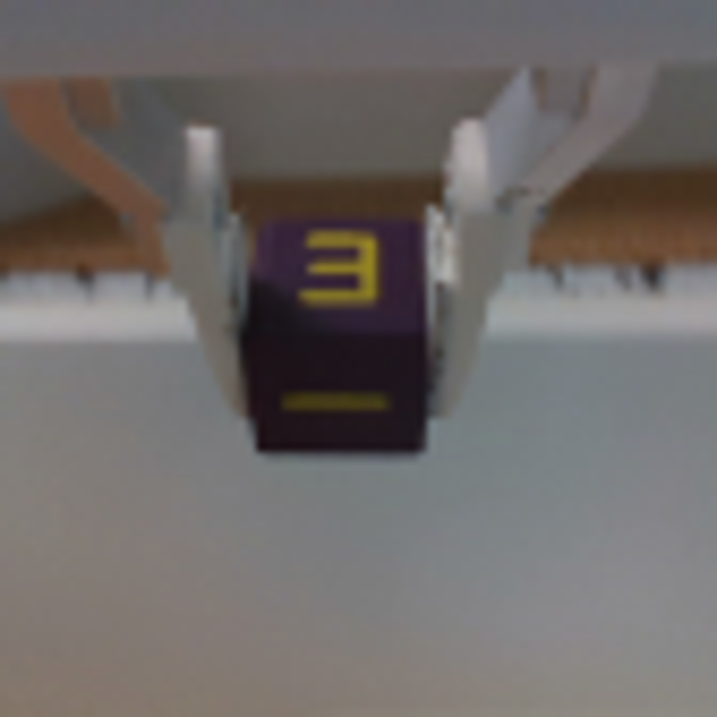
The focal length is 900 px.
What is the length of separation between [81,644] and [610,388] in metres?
0.22

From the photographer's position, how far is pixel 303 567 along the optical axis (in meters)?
0.34

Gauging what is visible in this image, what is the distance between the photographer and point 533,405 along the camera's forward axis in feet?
1.06

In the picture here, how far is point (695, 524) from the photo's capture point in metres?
0.32

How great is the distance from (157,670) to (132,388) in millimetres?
108

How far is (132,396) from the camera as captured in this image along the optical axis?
0.34 metres

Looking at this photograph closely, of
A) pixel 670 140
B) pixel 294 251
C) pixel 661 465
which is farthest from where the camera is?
pixel 670 140

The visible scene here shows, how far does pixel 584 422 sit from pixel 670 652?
0.09 metres

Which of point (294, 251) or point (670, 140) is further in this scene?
point (670, 140)

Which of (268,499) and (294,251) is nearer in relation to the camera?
(294,251)

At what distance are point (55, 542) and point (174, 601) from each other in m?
0.05

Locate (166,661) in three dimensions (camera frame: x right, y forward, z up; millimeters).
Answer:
(-76, 344, -115)

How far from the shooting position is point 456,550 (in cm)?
33.0

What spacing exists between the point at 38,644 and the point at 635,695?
22.5 cm

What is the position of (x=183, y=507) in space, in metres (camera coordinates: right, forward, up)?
(-0.069, 0.339, -0.056)

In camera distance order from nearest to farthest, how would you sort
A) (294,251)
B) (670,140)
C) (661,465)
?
1. (294,251)
2. (661,465)
3. (670,140)

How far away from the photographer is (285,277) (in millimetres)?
178

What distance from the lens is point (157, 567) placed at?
0.34m

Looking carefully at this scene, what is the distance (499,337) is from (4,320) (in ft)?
0.63

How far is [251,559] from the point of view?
33.8cm

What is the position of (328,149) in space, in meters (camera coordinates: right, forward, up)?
(-0.027, 0.625, 0.147)

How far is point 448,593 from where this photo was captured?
13.07 inches
